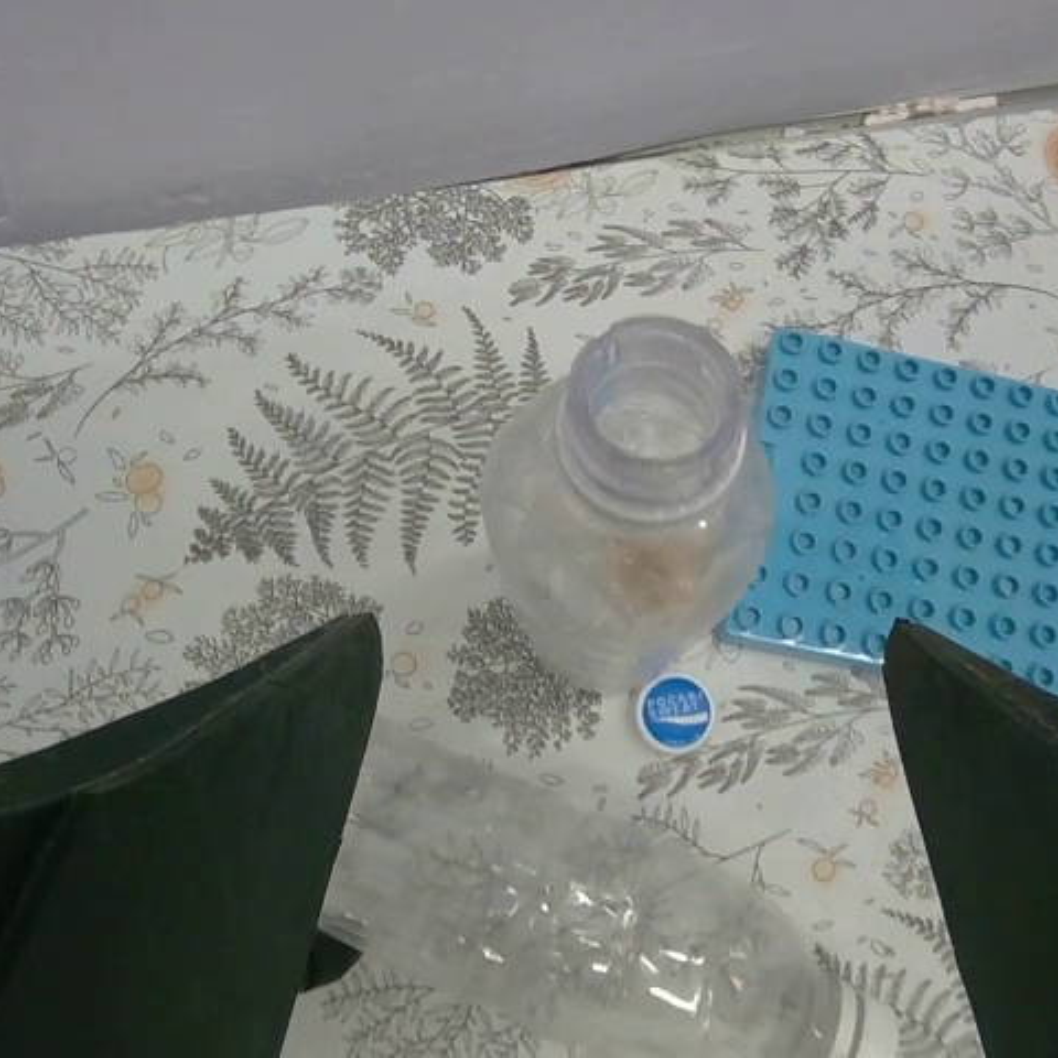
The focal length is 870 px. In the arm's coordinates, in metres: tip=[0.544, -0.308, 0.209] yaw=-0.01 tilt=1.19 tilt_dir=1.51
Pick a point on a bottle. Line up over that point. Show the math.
Bottle: at (627, 483)
Going straight down, the gripper lands at: (574, 732)
Offset right in the image ≈ -0.002 m
Offset up in the image ≈ 0.027 m
Image right, in the arm's axes = (cos(yaw), sin(yaw)) = (cos(-0.01), sin(-0.01)) = (1.000, -0.010)
Image up, in the arm's axes = (-sin(yaw), cos(yaw)) = (0.010, 1.000)
Move = offset right × image right + offset up × image up = -0.002 × (1.000, -0.010) + 0.027 × (0.010, 1.000) = (-0.002, 0.027) m
Target = tip + move = (0.544, -0.308) + (-0.002, 0.027) = (0.542, -0.281) m
Distance to move = √((-0.002)² + 0.027²) = 0.027 m
Already lined up (within 0.02 m)? 0.027 ≥ 0.02, so no
